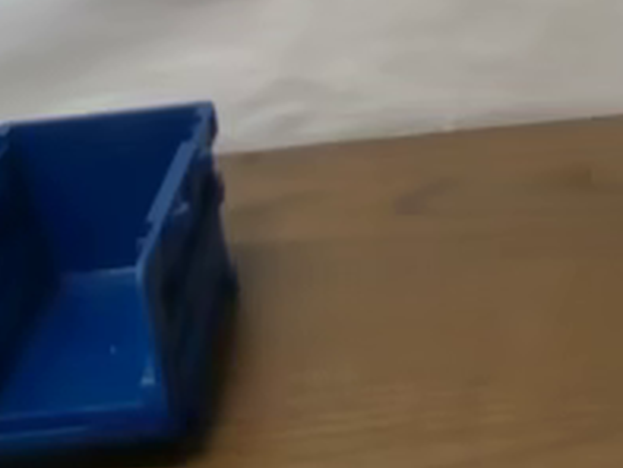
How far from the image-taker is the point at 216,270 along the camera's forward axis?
446mm

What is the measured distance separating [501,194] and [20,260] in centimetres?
23.5

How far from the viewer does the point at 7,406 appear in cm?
43.6

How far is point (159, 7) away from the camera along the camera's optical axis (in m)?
0.59

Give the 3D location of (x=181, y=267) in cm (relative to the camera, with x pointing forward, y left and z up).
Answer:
(39.9, 4.6, -1.2)

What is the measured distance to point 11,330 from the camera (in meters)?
0.46

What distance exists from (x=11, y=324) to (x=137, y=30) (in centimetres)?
20.4

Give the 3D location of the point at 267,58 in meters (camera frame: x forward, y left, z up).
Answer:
(0.600, 0.022, 0.099)

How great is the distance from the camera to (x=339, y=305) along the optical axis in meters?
0.47

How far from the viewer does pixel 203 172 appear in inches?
17.38

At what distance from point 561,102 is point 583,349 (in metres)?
0.23

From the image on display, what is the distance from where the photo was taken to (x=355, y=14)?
22.96 inches

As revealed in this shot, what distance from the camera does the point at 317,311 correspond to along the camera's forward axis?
0.47 m

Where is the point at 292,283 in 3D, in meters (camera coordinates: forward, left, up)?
(0.493, 0.007, -0.023)

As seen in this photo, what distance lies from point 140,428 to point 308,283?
0.468 feet

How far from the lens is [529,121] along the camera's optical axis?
612mm
